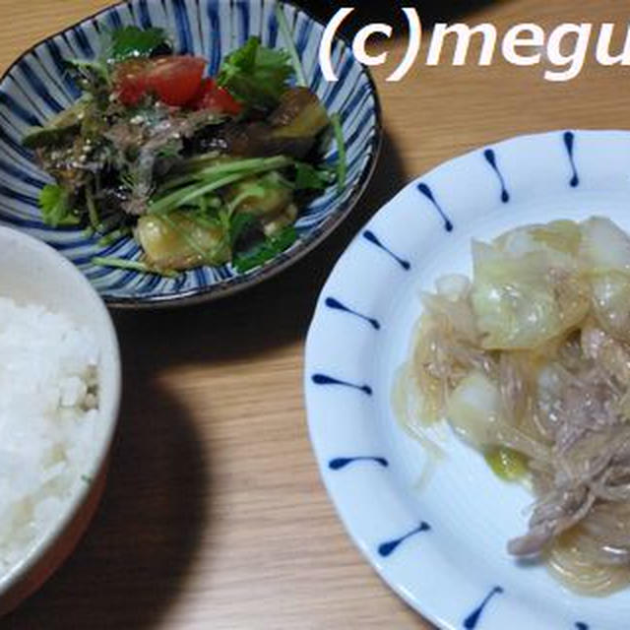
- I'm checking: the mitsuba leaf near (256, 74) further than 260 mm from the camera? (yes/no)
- yes
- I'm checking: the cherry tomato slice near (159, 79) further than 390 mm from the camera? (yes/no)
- yes
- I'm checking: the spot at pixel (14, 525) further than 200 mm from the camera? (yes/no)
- yes
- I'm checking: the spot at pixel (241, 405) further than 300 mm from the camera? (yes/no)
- yes
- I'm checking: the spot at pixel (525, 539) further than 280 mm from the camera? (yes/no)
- yes
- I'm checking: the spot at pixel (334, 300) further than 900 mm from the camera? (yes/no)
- no
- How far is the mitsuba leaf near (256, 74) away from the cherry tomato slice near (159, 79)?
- about 41 mm
